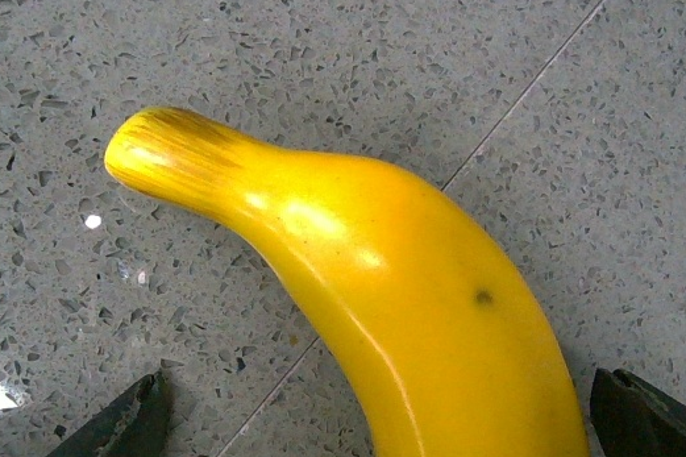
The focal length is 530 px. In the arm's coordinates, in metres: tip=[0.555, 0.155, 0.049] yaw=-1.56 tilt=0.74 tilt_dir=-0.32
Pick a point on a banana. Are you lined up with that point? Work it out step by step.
Banana: at (435, 329)
Going straight down, the gripper lands at: (362, 384)
Offset right in the image ≈ 0.006 m
Offset up in the image ≈ 0.010 m
Image right, in the arm's axes = (cos(yaw), sin(yaw)) = (cos(-1.56), sin(-1.56)) = (0.011, -1.000)
Image up, in the arm's axes = (-sin(yaw), cos(yaw)) = (1.000, 0.011)
Move = offset right * image right + offset up * image up = 0.006 * (0.011, -1.000) + 0.010 * (1.000, 0.011) = (0.010, -0.006) m
Goal = tip + move = (0.555, 0.155) + (0.010, -0.006) = (0.565, 0.149) m
Distance to move = sqrt(0.010^2 + (-0.006)^2) = 0.012 m
Lined up (within 0.02 m)? 0.012 < 0.02, so yes
